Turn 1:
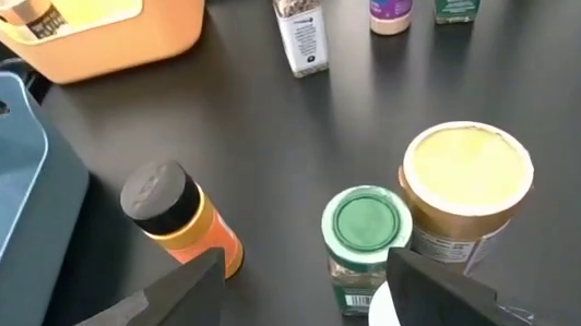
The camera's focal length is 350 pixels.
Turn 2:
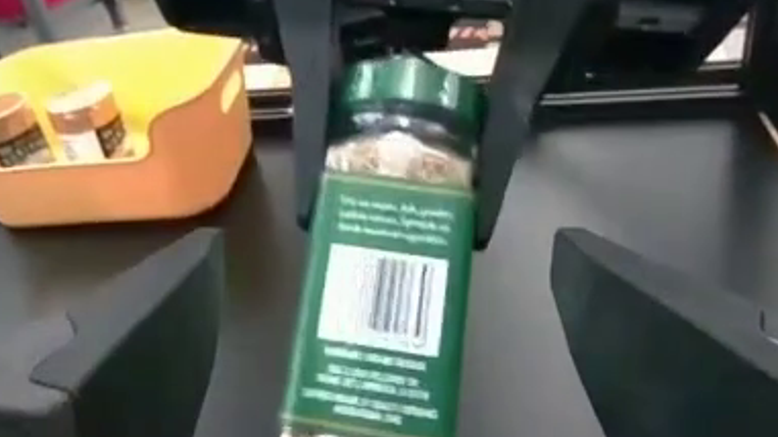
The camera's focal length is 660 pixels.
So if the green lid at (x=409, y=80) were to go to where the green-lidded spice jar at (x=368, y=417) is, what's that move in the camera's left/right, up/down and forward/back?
left by 0.013m, then down by 0.082m, then back by 0.027m
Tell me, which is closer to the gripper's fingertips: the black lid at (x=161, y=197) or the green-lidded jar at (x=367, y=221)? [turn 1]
the green-lidded jar
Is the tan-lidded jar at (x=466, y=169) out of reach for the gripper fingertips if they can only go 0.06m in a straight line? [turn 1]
yes
